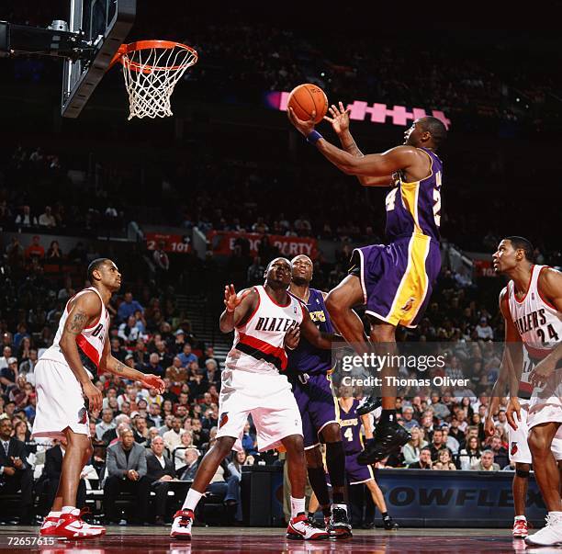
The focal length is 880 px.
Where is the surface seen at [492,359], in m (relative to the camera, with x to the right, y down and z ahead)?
(4.01, 1.56, 16.70)

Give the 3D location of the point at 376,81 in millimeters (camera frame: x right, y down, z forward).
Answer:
(2668, -5491, 24781)

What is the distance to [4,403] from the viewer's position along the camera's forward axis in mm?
12047

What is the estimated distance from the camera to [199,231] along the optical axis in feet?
72.9

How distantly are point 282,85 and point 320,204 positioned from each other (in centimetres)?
357

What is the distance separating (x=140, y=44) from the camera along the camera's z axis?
7.96m

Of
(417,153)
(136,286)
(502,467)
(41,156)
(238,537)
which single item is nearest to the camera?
(417,153)

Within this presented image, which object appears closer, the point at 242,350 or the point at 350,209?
the point at 242,350

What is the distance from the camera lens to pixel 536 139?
2611cm

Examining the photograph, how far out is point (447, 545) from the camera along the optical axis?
6305mm

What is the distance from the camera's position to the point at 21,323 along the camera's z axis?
1498 centimetres

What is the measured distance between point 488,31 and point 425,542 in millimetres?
25886

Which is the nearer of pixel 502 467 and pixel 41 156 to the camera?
pixel 502 467

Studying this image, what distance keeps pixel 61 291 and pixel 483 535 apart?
9959 mm

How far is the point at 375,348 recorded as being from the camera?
5941 mm

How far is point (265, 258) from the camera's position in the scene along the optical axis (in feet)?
66.4

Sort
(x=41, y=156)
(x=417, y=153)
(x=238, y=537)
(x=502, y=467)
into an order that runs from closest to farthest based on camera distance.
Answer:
(x=417, y=153)
(x=238, y=537)
(x=502, y=467)
(x=41, y=156)

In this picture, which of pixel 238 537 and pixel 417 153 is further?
pixel 238 537

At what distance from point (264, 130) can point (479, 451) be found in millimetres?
16070

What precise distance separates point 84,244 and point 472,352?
9.07m

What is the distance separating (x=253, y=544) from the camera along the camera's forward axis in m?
6.19

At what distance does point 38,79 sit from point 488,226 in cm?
1369

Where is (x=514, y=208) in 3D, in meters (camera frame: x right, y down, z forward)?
(7.33, -2.16, 27.69)
